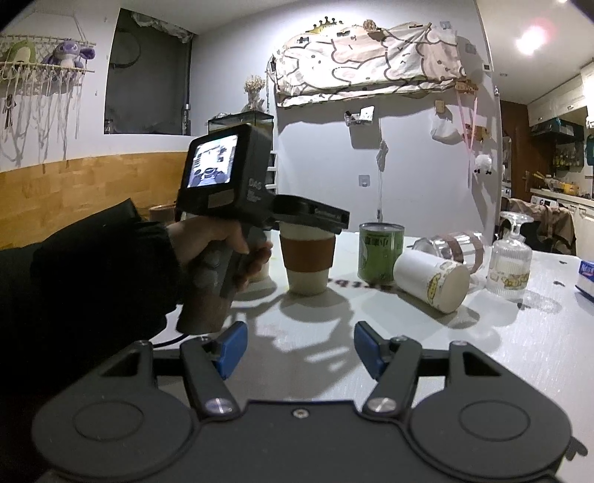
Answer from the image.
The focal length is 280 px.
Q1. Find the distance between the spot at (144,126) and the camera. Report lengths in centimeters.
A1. Approximately 120.8 cm.

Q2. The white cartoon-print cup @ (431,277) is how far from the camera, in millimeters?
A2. 302 mm from the camera.

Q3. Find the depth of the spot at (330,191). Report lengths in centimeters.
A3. The camera is 133.0 cm from the spot at (330,191).

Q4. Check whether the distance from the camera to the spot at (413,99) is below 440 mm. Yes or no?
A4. No

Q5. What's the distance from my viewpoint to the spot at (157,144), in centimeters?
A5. Maybe 125.7 cm.

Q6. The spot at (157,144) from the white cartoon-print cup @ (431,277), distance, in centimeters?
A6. I get 148.6 cm.

